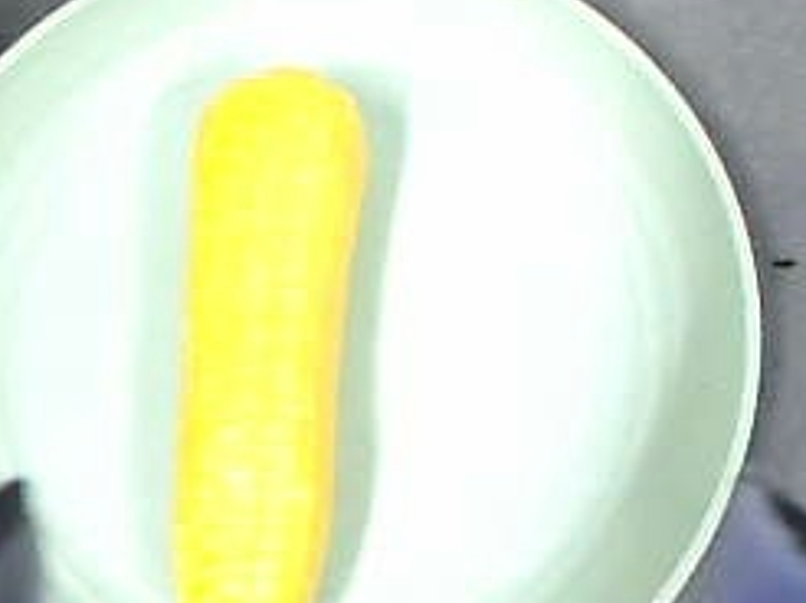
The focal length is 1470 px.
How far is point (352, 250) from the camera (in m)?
0.338
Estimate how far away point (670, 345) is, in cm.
34.1
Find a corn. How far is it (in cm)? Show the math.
Position in the image: (283, 136)
Edge pixels: (185, 368), (336, 377)
Apparent size = √((336 − 185)² + (377 − 368)²) = 151 px
True size ≈ 3.2 cm
Distance from the camera = focal length × true size ÷ apparent size = 1470 × 3.2 ÷ 151 = 31.2 cm
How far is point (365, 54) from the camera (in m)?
0.372
